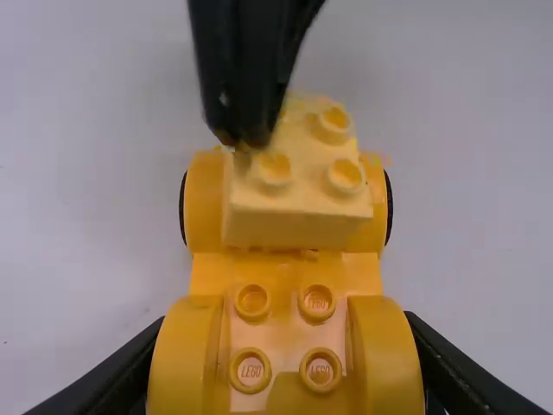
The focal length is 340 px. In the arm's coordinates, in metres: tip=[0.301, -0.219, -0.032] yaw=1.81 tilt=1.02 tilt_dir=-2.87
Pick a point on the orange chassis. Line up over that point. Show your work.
Orange chassis: pixel (286, 263)
Spot straight below the gripper: (285, 333)
Gap right in the picture ~ 0.001 m
Gap up in the picture ~ 0.015 m
Picture right, in the arm's axes = (cos(yaw), sin(yaw)) = (cos(1.81), sin(1.81)) = (-0.237, 0.972)
Picture up, in the arm's axes = (-sin(yaw), cos(yaw)) = (-0.972, -0.237)
Move = gap right * picture right + gap up * picture up = 0.001 * (-0.237, 0.972) + 0.015 * (-0.972, -0.237) = (-0.015, -0.003) m
Target = tip + move = (0.301, -0.219) + (-0.015, -0.003) = (0.286, -0.222) m
Distance to move = sqrt((-0.015)**2 + (-0.003)**2) = 0.015 m
Lined up before moving (within 0.02 m)? 0.015 < 0.02, so yes
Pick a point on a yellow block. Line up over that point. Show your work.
Yellow block: pixel (301, 226)
Spot straight below the gripper: (285, 333)
Gap right in the picture ~ 0.005 m
Gap up in the picture ~ 0.017 m
Picture right, in the arm's axes = (cos(yaw), sin(yaw)) = (cos(1.81), sin(1.81)) = (-0.237, 0.972)
Picture up, in the arm's axes = (-sin(yaw), cos(yaw)) = (-0.972, -0.237)
Move = gap right * picture right + gap up * picture up = 0.005 * (-0.237, 0.972) + 0.017 * (-0.972, -0.237) = (-0.018, 0.001) m
Target = tip + move = (0.301, -0.219) + (-0.018, 0.001) = (0.283, -0.218) m
Distance to move = sqrt((-0.018)**2 + 0.001**2) = 0.018 m
Lined up before moving (within 0.02 m)? 0.018 < 0.02, so yes
